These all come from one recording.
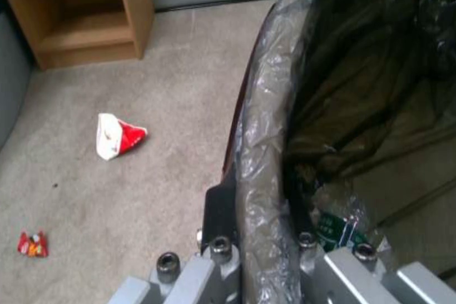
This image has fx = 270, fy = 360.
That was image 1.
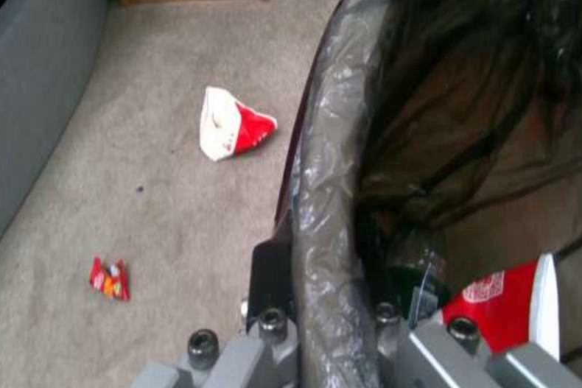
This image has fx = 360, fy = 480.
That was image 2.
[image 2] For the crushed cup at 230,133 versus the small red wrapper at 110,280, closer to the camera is the small red wrapper.
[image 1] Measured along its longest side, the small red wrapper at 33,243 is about 72 millimeters.
